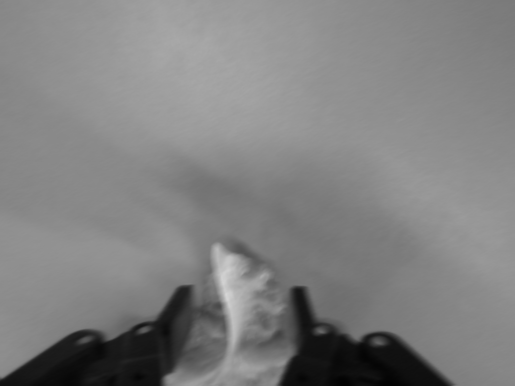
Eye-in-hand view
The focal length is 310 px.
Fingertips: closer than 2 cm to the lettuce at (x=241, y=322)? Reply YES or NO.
NO
